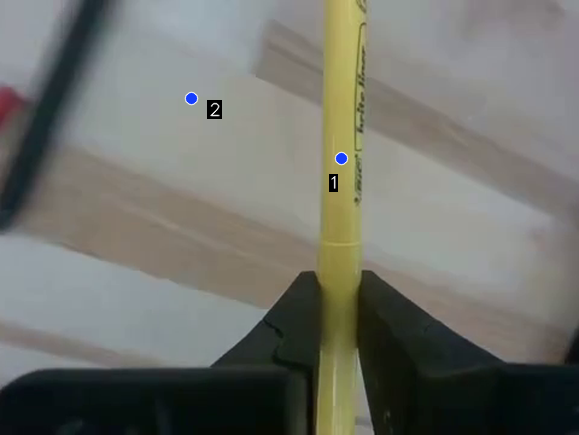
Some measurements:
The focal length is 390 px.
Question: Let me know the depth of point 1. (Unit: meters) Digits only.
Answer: 0.089

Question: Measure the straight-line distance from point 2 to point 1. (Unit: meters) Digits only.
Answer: 0.087

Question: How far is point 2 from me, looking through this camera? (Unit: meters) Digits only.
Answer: 0.152

